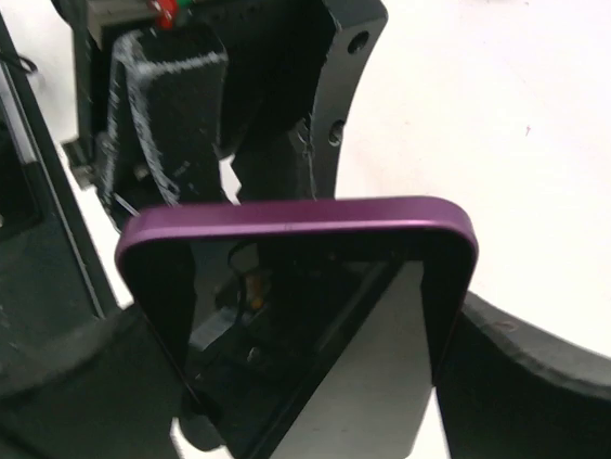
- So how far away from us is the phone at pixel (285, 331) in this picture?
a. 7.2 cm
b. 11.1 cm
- b
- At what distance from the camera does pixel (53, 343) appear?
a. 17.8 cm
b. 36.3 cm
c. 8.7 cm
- b
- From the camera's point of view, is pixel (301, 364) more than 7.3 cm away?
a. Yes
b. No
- a
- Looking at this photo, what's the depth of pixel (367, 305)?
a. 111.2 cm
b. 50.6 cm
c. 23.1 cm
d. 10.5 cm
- d
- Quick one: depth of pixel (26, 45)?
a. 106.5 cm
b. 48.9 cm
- b
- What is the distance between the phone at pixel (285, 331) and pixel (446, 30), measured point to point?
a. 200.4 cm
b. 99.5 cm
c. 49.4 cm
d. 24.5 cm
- c
